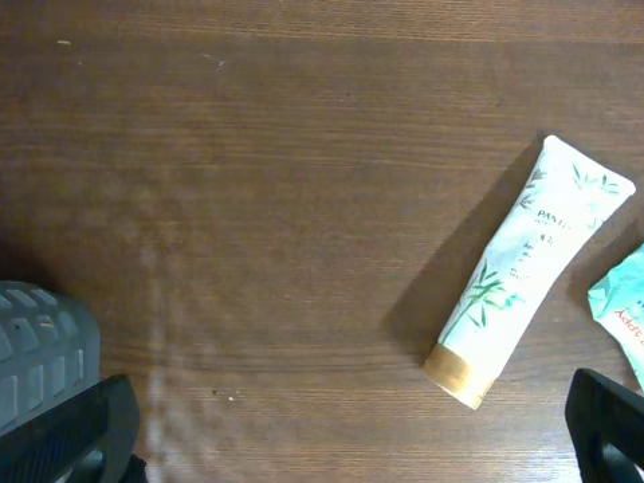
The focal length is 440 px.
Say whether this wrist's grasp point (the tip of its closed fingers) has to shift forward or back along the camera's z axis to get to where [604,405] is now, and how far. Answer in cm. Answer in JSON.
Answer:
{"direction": "back", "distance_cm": 1.9}

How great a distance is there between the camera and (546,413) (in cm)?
33.5

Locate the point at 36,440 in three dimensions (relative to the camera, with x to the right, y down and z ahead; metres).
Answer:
(-0.046, 0.032, 0.073)

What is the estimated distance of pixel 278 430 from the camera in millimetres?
349

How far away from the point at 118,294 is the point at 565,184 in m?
0.359

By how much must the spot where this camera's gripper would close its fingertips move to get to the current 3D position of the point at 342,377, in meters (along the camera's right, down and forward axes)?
(0.011, 0.075, 0.252)

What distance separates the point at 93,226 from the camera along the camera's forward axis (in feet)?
1.186

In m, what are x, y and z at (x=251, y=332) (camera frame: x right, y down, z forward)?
(-0.055, 0.072, 0.352)

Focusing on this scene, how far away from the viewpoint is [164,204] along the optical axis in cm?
35.9

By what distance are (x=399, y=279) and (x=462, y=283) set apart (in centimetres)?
5.1

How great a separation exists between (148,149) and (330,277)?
0.179 m

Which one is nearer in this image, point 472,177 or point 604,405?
point 604,405

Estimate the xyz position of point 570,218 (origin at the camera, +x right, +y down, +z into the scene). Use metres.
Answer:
(0.185, -0.017, 0.309)

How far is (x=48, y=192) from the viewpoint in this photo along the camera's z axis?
0.364 m

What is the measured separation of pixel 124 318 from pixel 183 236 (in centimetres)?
8.0

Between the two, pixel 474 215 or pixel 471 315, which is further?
pixel 474 215

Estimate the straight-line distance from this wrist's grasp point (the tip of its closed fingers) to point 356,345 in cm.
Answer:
25.7

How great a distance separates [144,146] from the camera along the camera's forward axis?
361 millimetres

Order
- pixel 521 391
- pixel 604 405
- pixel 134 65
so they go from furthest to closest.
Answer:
1. pixel 134 65
2. pixel 521 391
3. pixel 604 405

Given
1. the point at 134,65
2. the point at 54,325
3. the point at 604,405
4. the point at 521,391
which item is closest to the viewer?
the point at 604,405

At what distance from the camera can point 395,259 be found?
1.136ft

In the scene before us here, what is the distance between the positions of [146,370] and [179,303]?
59mm

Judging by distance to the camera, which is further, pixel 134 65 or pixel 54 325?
pixel 134 65

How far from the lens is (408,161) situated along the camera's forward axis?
0.348 m

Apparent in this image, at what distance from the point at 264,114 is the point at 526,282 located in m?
0.240

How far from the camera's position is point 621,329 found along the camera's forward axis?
30.7 centimetres

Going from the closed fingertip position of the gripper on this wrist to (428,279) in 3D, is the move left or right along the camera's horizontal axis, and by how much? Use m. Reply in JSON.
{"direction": "right", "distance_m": 0.079}
